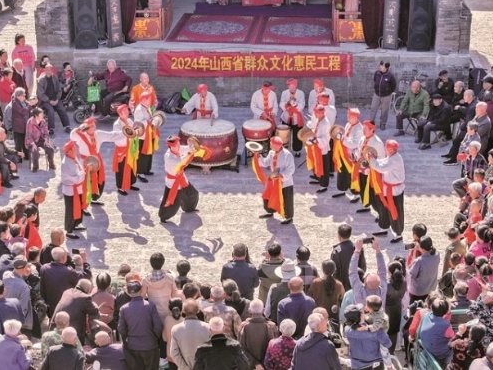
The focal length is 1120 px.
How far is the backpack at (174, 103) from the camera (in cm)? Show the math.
Edge pixels: (175, 92), (175, 113)
Real span: about 38.0 cm
Span in pixels = 113 - 92 = 21 px
Distance = focal length * real span / span in pixels = 1120 * 38.0 / 21 = 2026.7 cm
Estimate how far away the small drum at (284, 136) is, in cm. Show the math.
Edge pixels: (286, 124), (286, 147)
Real span: about 34.8 cm
Span in pixels = 147 - 124 = 23 px
Distance = focal length * real span / span in pixels = 1120 * 34.8 / 23 = 1694.6 cm
